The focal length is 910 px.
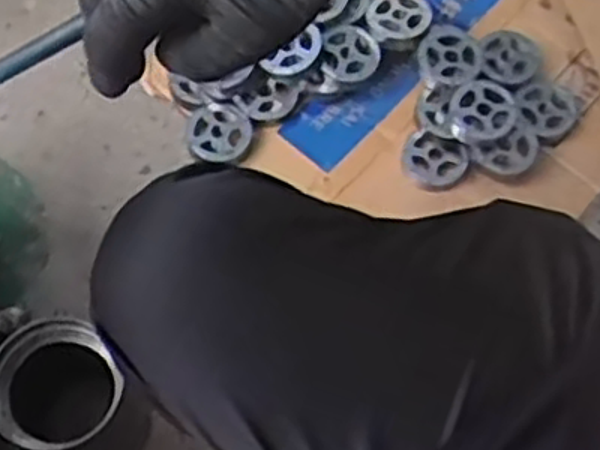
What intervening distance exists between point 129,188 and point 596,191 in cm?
56.5

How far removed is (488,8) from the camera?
3.851 ft

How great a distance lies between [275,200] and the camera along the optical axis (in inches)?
20.97

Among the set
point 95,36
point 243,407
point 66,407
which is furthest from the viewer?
point 66,407

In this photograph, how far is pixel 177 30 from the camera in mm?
402

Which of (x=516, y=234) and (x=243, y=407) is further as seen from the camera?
(x=516, y=234)

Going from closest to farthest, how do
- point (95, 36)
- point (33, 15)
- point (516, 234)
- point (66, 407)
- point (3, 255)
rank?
1. point (95, 36)
2. point (516, 234)
3. point (66, 407)
4. point (3, 255)
5. point (33, 15)

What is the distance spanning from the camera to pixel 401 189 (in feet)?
3.60

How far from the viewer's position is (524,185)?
3.546 feet

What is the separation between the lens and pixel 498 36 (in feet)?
3.78

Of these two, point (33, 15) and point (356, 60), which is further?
point (33, 15)

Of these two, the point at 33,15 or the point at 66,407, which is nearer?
the point at 66,407

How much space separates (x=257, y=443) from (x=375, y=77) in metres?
0.67

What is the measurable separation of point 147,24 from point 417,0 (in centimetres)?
77.7

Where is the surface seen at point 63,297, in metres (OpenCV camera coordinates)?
(-0.269, 0.083, 1.047)

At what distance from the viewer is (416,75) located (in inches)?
44.47

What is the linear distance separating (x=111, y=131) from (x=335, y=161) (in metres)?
0.28

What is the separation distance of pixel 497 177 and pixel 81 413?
546mm

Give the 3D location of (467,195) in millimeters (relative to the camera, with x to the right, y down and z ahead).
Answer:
(201, -35, 1077)

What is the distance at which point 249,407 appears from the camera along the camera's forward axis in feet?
1.72

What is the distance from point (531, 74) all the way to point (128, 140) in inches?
19.91

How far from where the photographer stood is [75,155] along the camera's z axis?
1.10 metres

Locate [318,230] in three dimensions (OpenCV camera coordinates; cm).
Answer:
(1.1, 0.3, 52.8)
